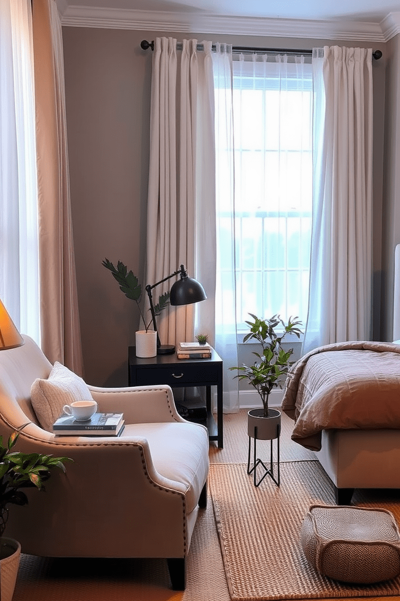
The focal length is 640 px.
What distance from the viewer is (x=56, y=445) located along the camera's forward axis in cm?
220

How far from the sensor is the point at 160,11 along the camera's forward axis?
4272 millimetres

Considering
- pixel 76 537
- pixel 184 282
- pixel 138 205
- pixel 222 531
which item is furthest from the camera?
pixel 138 205

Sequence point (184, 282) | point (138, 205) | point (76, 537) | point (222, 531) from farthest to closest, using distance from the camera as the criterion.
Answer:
point (138, 205) > point (184, 282) > point (222, 531) > point (76, 537)

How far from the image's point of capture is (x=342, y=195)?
4.51m

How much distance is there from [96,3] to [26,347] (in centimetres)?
262

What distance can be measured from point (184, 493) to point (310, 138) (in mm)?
3033

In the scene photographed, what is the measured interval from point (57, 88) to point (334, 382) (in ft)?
7.12

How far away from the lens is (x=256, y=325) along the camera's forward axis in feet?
10.6

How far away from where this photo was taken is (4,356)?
7.94 ft

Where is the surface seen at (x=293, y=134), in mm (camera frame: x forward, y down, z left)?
(4538, -1197, -678)

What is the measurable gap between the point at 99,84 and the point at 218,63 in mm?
837

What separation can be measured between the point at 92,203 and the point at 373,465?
2589mm

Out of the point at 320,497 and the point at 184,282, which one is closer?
the point at 320,497

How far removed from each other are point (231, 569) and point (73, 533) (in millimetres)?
625

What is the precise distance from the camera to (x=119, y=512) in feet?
7.38

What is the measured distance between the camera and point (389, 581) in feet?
7.72

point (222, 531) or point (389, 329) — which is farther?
point (389, 329)

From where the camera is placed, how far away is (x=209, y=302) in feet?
14.5

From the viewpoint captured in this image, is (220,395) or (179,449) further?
(220,395)

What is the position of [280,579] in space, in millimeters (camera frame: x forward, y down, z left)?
(2374, 1025, -296)

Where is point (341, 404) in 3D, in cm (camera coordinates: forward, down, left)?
(287, 47, -64)

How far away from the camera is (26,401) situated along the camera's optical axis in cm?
245
